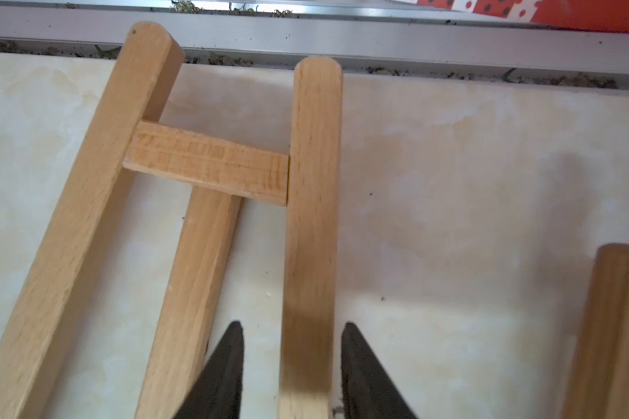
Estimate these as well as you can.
Along the gripper's pointing direction, the light brown wooden easel seen at (x=229, y=172) lies ahead of the fingertips by 0.037m.
The gripper's vertical error to the light brown wooden easel seen at (x=229, y=172), expressed in its own frame, is 0.039m up.
The arm's lateral step to align the jaws with the light brown wooden easel seen at (x=229, y=172) is 0.022m to the left.
